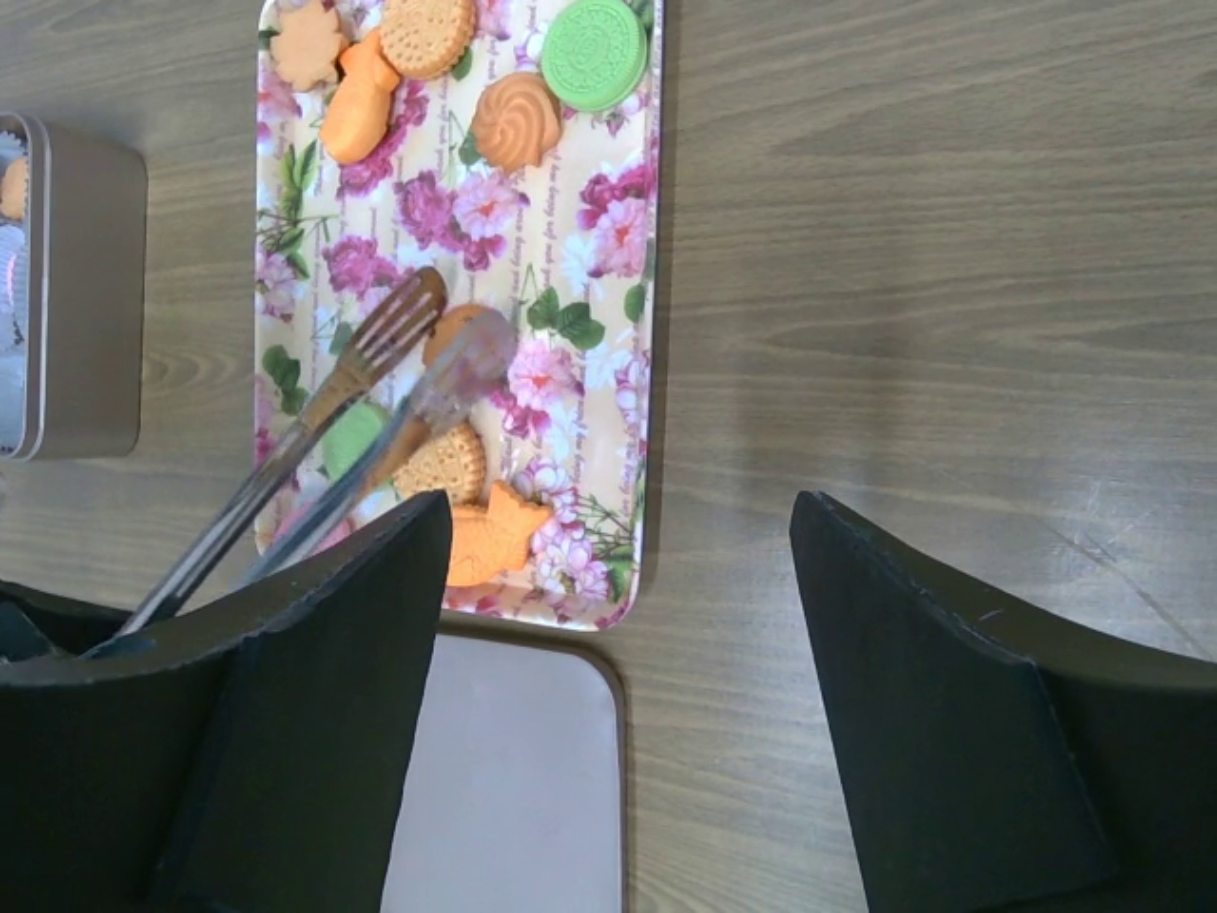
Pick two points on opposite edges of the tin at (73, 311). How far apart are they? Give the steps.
Physical size ≈ 17.4 cm
Endpoints: (73, 132), (73, 457)
Apparent size = 457 − 132 = 325 px
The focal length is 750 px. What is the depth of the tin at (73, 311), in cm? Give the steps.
Distance = focal length × physical size ÷ apparent size = 750 × 17.4 ÷ 325 = 40.2 cm
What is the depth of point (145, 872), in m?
0.065
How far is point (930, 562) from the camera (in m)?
0.107
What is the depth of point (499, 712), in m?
0.343
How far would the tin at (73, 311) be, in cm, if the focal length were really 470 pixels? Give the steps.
Distance = focal length × physical size ÷ apparent size = 470 × 17.4 ÷ 325 = 25.2 cm
